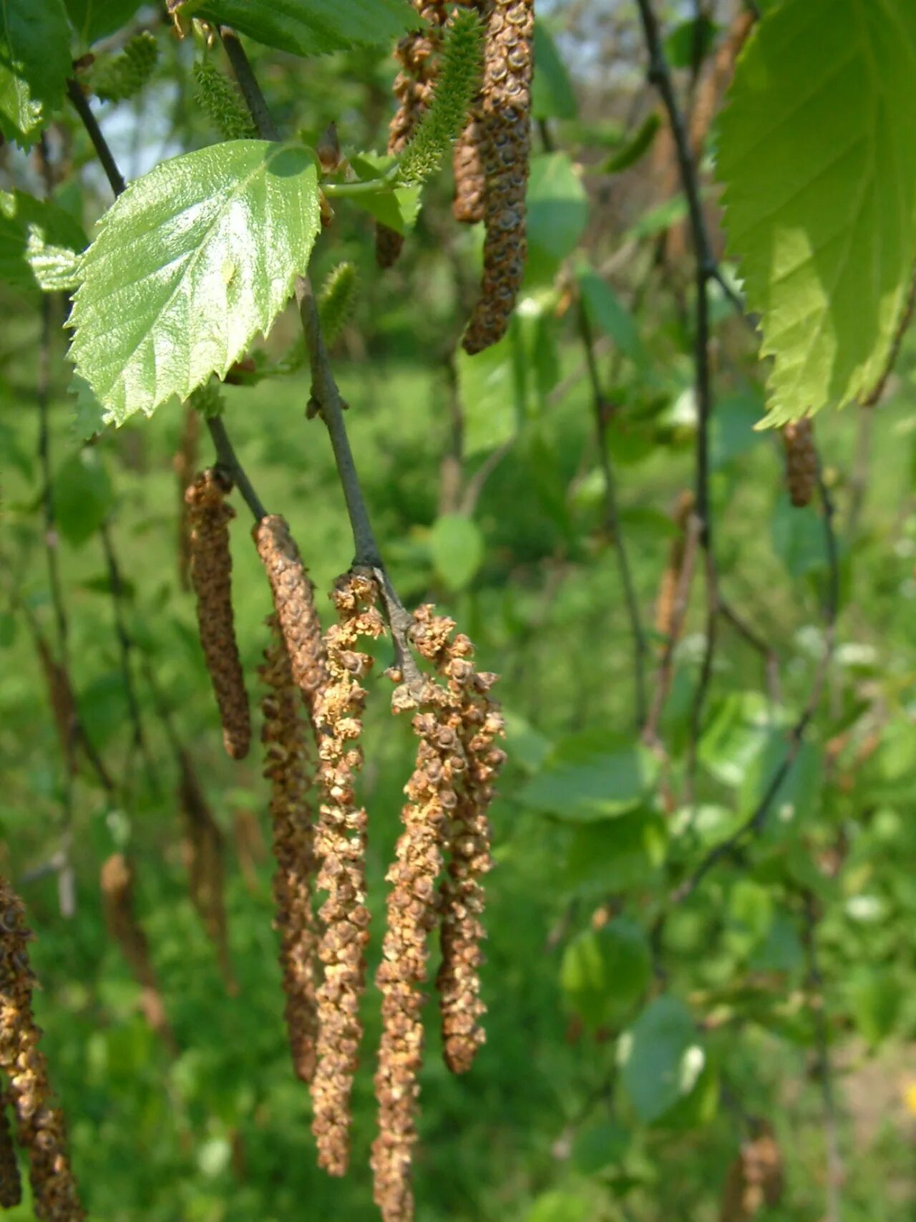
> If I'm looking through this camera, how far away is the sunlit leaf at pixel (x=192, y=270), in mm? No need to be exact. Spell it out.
one hundred seventy millimetres
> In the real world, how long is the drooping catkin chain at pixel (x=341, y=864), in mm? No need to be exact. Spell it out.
sixty-one millimetres
